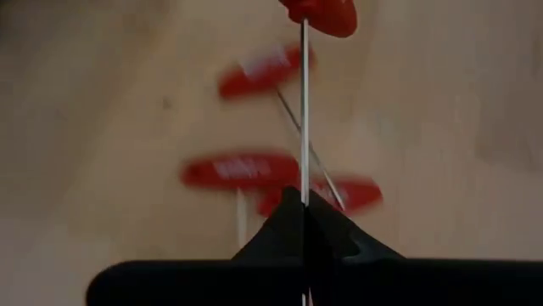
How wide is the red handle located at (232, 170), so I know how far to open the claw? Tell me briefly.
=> Maybe 0.024 m.
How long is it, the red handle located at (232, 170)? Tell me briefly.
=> Best guess, 0.084 m.
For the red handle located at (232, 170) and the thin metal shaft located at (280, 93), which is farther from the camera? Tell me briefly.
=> The thin metal shaft lies farther out.
